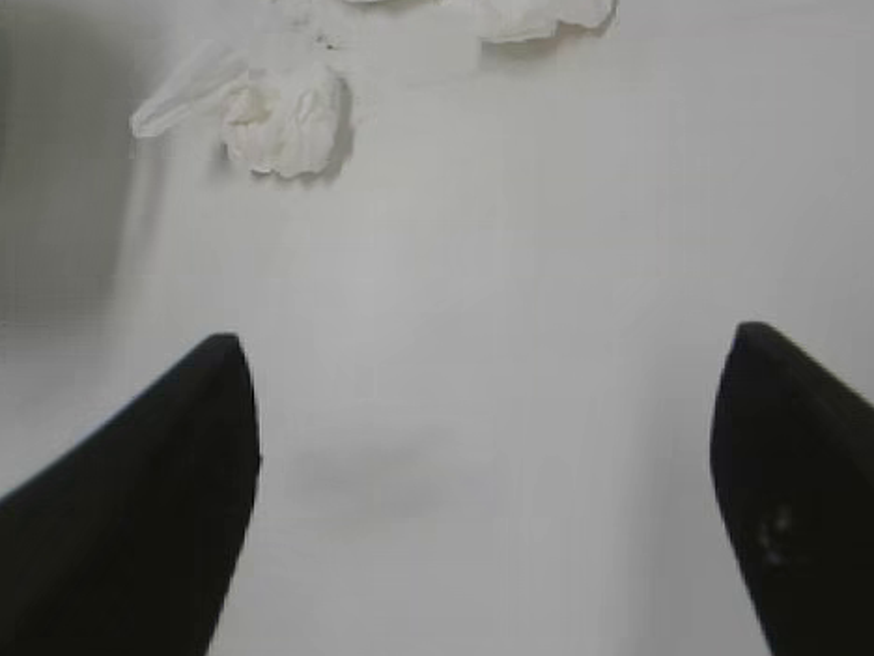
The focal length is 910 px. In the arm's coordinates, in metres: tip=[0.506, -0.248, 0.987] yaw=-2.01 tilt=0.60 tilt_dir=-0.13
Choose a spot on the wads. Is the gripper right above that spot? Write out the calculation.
Wads: at (279, 114)
Going straight down, the gripper lands at: (600, 368)
Gap right in the image: about -0.114 m
Gap up in the image: about 0.094 m
Image right, in the arm's axes = (cos(yaw), sin(yaw)) = (cos(-2.01), sin(-2.01)) = (-0.425, -0.905)
Image up, in the arm's axes = (-sin(yaw), cos(yaw)) = (0.905, -0.425)
Move = gap right * image right + gap up * image up = -0.114 * (-0.425, -0.905) + 0.094 * (0.905, -0.425) = (0.134, 0.063) m
Goal = tip + move = (0.506, -0.248) + (0.134, 0.063) = (0.640, -0.185) m
Distance to move = sqrt(0.134^2 + 0.063^2) = 0.148 m
Lined up (within 0.02 m)? 0.148 >= 0.02, so no
